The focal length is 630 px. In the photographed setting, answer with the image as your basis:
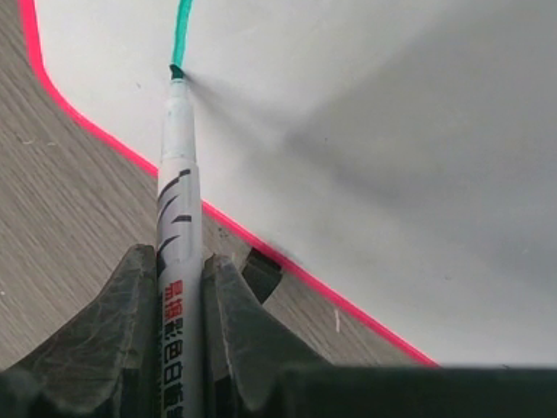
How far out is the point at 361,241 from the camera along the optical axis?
0.682 ft

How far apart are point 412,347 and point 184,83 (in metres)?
0.13

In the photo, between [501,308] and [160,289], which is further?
[501,308]

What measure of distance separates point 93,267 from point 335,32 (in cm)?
17.0

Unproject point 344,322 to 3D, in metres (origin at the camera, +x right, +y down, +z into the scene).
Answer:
(0.026, 0.046, 0.260)

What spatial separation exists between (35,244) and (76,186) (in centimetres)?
3.5

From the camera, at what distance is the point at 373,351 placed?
262 millimetres

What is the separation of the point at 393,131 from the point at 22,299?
19.6 centimetres

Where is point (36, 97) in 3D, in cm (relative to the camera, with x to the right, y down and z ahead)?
(-10.2, -4.7, 25.4)

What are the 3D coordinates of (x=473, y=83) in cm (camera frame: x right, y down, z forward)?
(4.1, -2.7, 13.9)

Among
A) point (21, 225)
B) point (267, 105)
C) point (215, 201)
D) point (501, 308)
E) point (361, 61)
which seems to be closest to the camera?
point (361, 61)

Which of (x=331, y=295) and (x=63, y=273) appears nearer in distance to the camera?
(x=331, y=295)

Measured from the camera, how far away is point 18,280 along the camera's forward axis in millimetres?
276

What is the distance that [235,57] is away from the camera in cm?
16.4

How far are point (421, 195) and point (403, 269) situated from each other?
0.04 meters

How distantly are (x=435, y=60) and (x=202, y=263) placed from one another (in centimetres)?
6.6

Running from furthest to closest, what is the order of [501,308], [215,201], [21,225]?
[21,225], [215,201], [501,308]

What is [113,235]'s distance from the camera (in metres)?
0.27

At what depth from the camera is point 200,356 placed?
114mm

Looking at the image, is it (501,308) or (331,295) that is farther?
(331,295)

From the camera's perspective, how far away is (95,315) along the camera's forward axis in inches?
3.93

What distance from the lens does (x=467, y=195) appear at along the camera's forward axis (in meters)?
0.17

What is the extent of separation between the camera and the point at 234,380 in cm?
7.4
